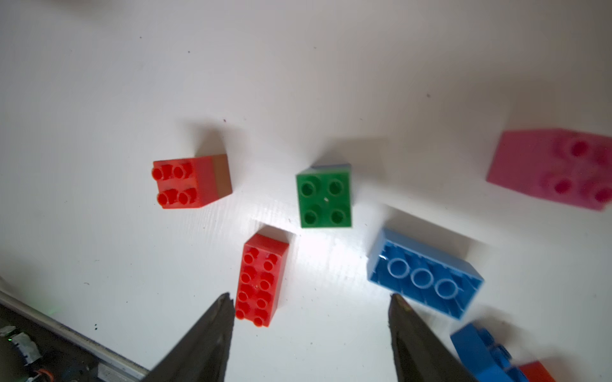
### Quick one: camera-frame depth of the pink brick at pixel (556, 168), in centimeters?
About 10.3 cm from the camera.

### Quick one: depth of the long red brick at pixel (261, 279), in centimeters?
About 15.9 cm from the camera.

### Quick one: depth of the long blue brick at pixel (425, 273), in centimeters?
About 13.9 cm from the camera.

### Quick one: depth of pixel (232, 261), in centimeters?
About 18.4 cm from the camera.

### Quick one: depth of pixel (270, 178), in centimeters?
About 16.4 cm from the camera.

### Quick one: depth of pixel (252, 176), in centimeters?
About 16.7 cm from the camera.

